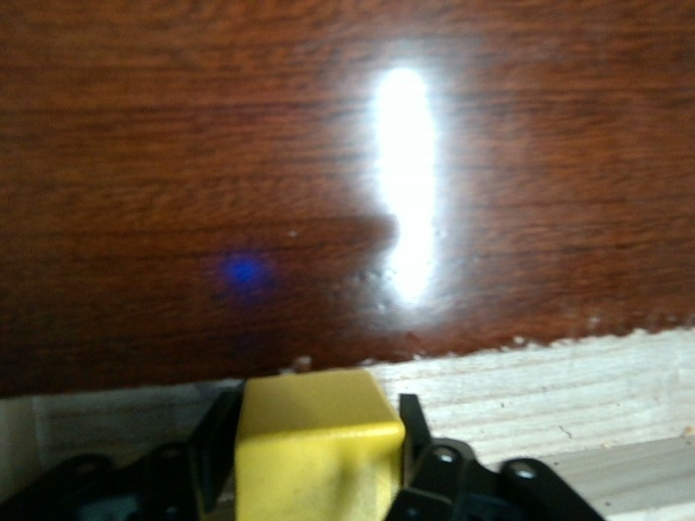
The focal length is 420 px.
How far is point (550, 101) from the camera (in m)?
0.080
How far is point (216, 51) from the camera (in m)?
0.070
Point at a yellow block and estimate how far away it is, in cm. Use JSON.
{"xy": [319, 434], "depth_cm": 11.2}
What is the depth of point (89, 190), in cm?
6.8
